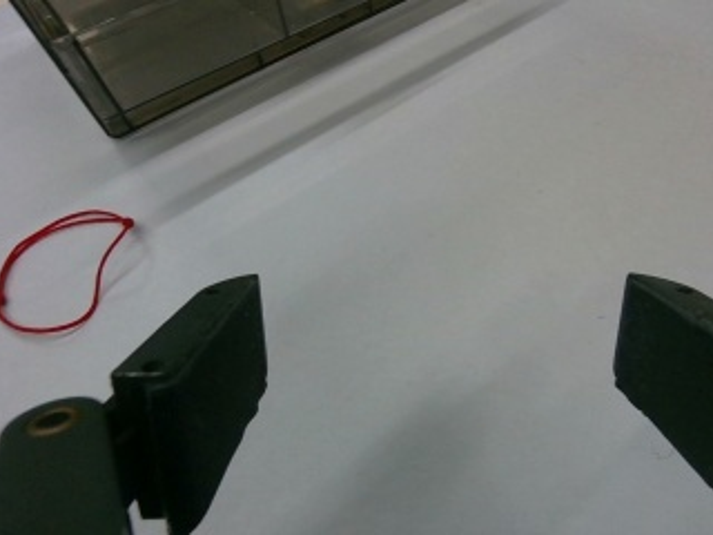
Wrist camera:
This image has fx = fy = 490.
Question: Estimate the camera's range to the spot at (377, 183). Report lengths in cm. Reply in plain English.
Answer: The distance between the lens and the spot at (377, 183) is 20.9 centimeters.

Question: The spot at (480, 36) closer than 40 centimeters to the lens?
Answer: yep

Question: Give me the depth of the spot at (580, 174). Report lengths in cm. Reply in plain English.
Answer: The spot at (580, 174) appears at a camera distance of 19.7 centimeters.

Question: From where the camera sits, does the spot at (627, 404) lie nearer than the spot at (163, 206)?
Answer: yep

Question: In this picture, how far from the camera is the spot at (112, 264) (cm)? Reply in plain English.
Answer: The spot at (112, 264) lies at roughly 20.2 centimeters from the camera.

